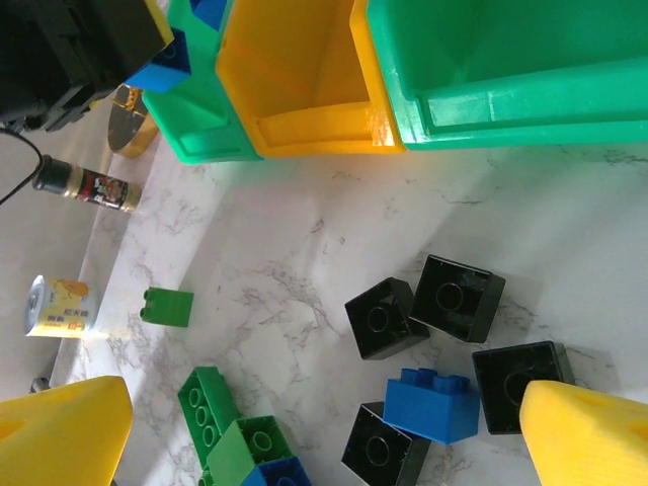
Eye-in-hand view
> If a hook dragged the two-stud blue brick @ (430,405) horizontally until it lined up with the picture's centre, would it move right or left?
Left.
> Is it true that the part of the green bin @ (537,78) is anywhere but the right half of the image?
No.
